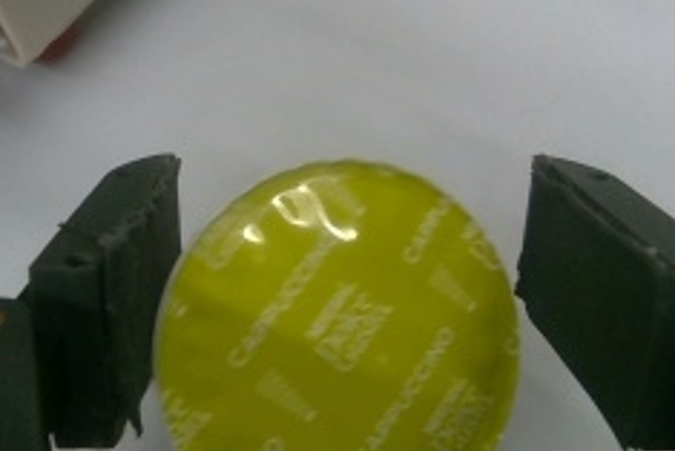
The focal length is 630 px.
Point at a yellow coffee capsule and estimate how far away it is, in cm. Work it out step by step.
Location: (340, 337)
Edges: (159, 330), (515, 330)
Size in the image = 515 - 159 = 356 px
Actual size ≈ 4.4 cm
Distance = focal length × actual size / size in the image = 630 × 4.4 / 356 = 7.8 cm
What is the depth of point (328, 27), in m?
0.157
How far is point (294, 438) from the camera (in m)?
0.086
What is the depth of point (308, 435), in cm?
8.6
